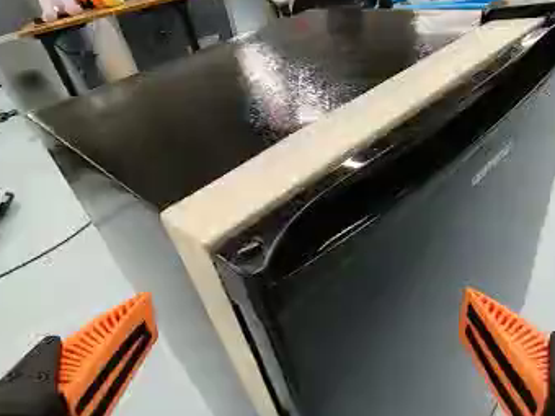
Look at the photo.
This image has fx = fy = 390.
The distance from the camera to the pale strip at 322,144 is 244 millimetres.
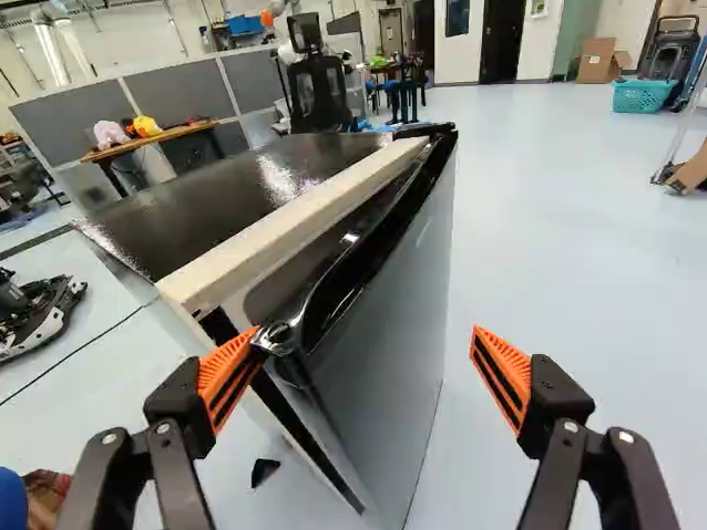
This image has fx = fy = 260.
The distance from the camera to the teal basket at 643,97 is 2716 millimetres.
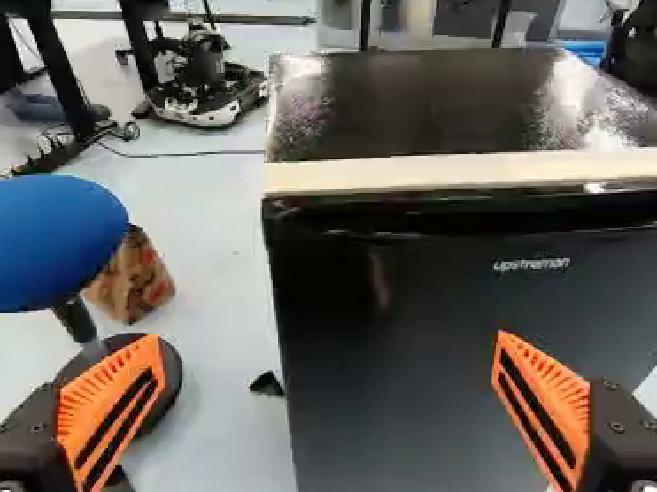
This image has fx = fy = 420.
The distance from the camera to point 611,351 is 481 millimetres.
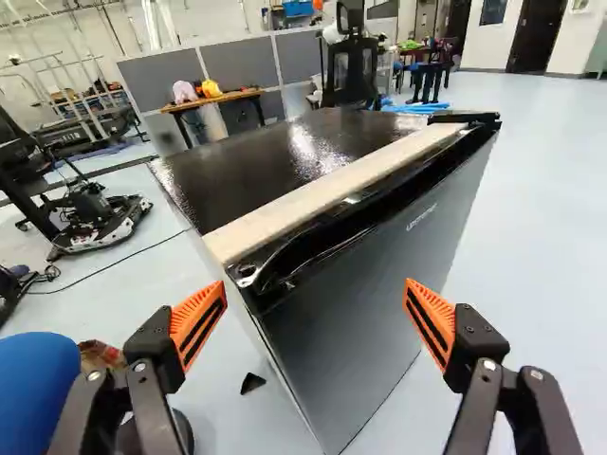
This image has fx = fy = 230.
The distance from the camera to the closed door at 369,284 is 271 millimetres.
